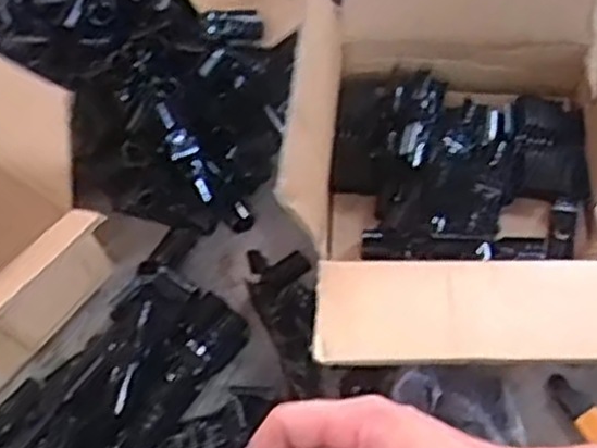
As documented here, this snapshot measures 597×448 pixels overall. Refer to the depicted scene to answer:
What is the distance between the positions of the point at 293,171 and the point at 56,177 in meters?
0.249

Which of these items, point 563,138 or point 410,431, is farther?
point 563,138

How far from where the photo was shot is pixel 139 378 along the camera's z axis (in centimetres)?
85.2

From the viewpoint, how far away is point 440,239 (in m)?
0.906

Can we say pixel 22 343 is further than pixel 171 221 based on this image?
No

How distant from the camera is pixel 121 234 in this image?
97.9cm

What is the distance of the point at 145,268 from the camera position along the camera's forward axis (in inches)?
37.64

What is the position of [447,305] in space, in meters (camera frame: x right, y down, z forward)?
(0.140, 0.076, 0.741)

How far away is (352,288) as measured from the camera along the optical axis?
764 millimetres

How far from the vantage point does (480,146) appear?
3.051 ft

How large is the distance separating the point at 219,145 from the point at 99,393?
31.3 cm

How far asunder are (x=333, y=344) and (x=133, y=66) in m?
0.476

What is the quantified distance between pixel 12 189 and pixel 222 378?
0.308m

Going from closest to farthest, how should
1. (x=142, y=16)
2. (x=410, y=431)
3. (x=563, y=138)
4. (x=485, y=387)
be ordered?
(x=410, y=431) < (x=485, y=387) < (x=563, y=138) < (x=142, y=16)

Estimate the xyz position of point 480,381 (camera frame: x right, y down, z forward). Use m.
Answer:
(0.191, 0.165, 0.828)

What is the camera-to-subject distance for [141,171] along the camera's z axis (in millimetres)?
976

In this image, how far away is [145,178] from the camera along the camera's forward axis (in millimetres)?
976

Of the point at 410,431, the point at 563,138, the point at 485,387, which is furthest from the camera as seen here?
the point at 563,138

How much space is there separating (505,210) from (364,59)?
24.6cm

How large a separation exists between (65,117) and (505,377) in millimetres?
508

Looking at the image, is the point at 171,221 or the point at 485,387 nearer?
the point at 485,387

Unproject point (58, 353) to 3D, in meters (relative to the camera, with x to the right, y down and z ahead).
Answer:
(-0.264, 0.145, 0.952)

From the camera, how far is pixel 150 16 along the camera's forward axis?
107.2 cm
